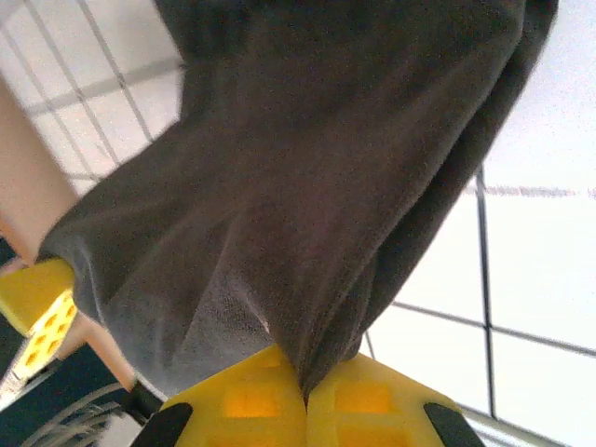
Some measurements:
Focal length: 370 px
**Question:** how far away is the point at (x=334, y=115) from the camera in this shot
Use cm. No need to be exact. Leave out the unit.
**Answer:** 18

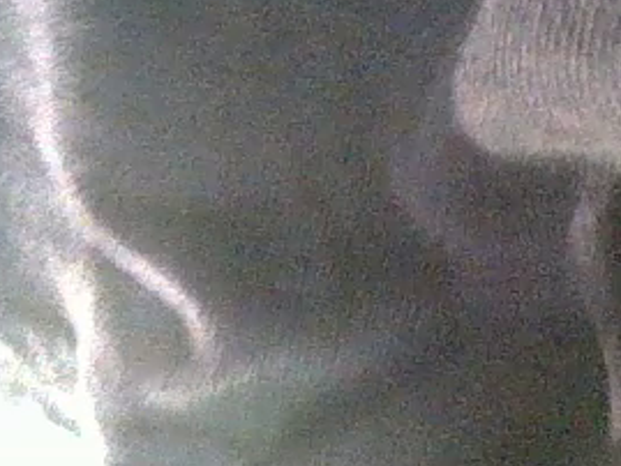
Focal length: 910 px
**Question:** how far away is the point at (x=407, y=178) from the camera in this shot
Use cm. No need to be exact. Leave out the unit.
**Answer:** 9

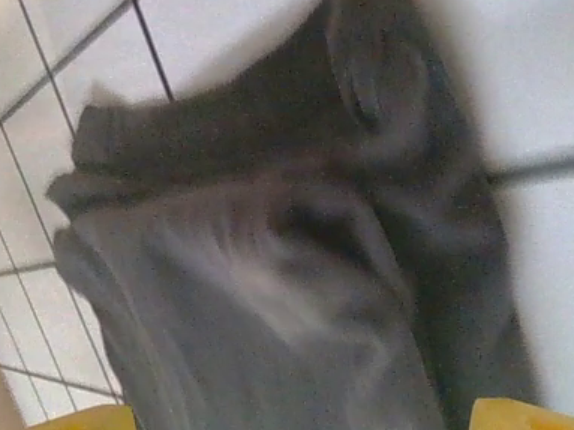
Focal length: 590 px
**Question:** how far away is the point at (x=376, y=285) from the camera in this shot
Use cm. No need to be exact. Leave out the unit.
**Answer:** 15

